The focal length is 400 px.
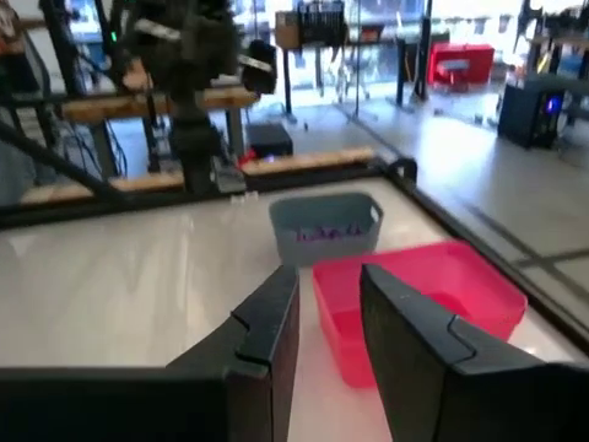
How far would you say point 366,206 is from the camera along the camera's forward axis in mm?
600

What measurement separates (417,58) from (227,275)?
446.9 centimetres

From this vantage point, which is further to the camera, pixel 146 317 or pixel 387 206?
pixel 387 206

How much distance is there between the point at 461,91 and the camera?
457.7cm

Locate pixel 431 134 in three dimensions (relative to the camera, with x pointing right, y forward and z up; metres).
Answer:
(1.401, 4.070, 0.886)

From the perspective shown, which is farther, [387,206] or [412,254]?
[387,206]

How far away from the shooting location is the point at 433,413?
0.212 feet

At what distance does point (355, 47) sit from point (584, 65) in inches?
81.57

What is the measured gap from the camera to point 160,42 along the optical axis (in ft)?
1.520

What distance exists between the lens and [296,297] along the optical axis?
0.089m

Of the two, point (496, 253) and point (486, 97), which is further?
point (486, 97)

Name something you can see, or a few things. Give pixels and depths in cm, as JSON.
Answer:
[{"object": "pink bin", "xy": [463, 276], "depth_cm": 45.5}, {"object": "blue-grey bin", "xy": [325, 227], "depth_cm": 61.7}]

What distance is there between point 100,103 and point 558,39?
11.605ft

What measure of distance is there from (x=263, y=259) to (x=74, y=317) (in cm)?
24.3

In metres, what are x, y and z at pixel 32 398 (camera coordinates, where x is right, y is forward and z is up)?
(-0.024, 0.036, -0.016)

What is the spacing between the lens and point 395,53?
4.382 m

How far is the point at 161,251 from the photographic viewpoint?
60.3cm

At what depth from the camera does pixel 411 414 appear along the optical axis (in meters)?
0.074
